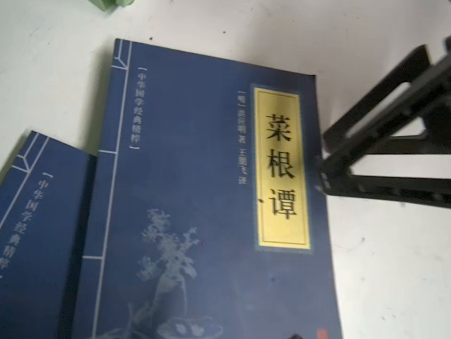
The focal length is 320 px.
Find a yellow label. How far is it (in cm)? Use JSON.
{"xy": [284, 230], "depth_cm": 17.5}
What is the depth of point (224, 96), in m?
0.194
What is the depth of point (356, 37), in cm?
27.7
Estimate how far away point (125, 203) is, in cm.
15.5
